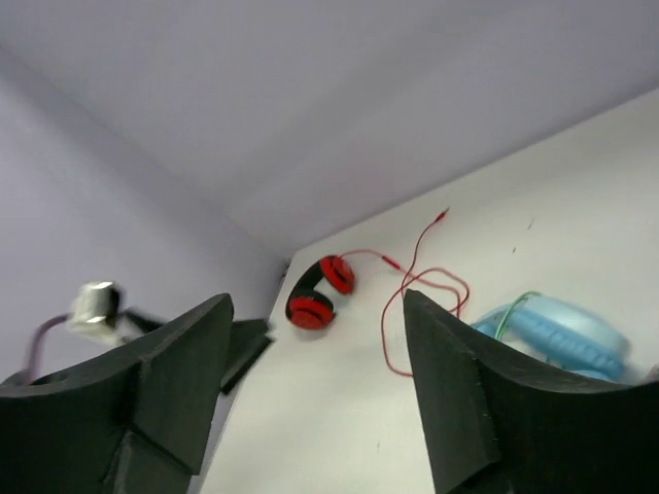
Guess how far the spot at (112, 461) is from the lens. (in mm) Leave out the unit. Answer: 69
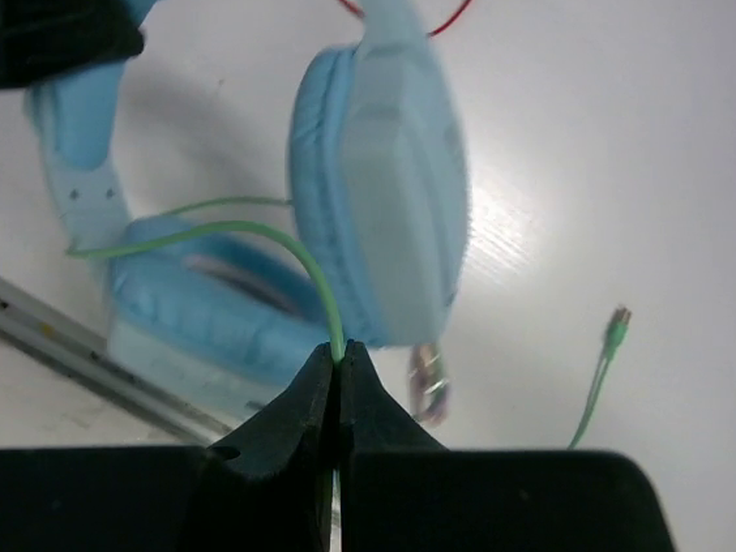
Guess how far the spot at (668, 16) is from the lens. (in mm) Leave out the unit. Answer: 419
